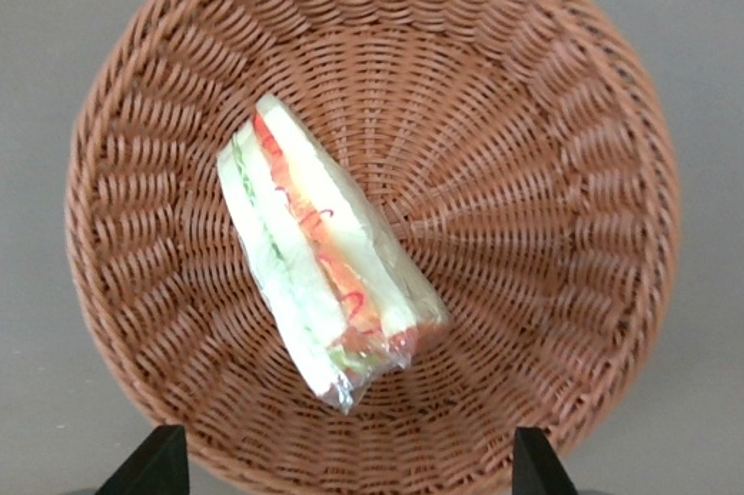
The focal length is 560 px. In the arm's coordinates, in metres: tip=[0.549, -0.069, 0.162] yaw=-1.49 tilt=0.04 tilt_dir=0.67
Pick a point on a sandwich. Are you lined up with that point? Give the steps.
Sandwich: pixel (324, 252)
Spot straight below the gripper: (365, 383)
Gap right in the image ≈ -0.016 m
Gap up in the image ≈ 0.047 m
Image right, in the arm's axes = (cos(yaw), sin(yaw)) = (cos(-1.49), sin(-1.49)) = (0.081, -0.997)
Image up, in the arm's axes = (-sin(yaw), cos(yaw)) = (0.997, 0.081)
Move = gap right · image right + gap up · image up = -0.016 · (0.081, -0.997) + 0.047 · (0.997, 0.081) = (0.046, 0.020) m
Target = tip + move = (0.549, -0.069) + (0.046, 0.020) = (0.595, -0.049) m
Length of the move = √(0.046² + 0.020²) = 0.050 m
Lined up (within 0.02 m)? 0.050 ≥ 0.02, so no
